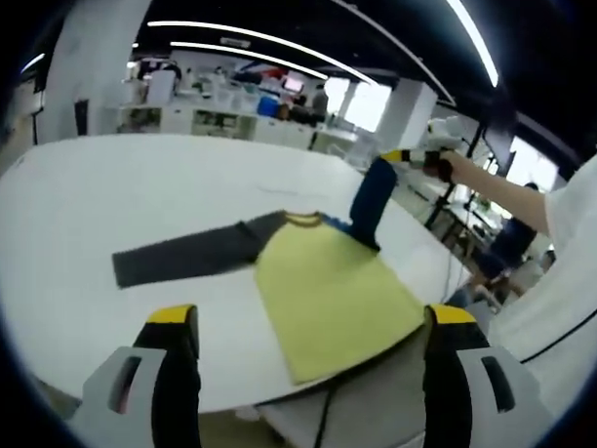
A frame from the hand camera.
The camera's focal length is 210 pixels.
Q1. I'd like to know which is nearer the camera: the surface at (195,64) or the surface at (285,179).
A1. The surface at (285,179)

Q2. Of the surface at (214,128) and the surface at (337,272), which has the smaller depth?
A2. The surface at (337,272)

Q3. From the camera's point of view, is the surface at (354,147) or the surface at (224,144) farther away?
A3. The surface at (354,147)

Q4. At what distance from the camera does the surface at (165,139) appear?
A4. 83.5 centimeters

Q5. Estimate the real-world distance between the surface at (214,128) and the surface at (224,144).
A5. 381.2 centimeters

